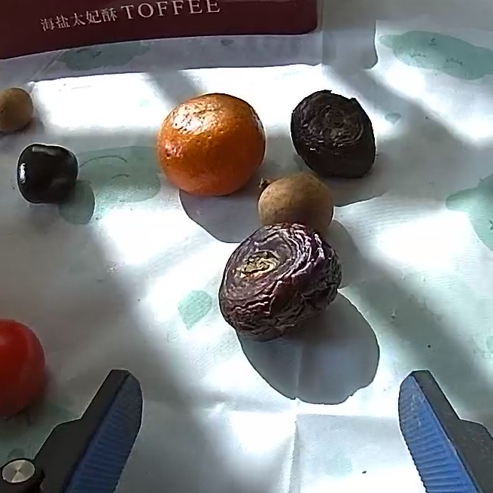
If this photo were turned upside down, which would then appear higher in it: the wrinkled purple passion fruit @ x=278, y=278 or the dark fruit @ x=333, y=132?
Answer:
the wrinkled purple passion fruit
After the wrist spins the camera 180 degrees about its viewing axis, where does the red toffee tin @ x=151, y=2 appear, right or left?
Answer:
right
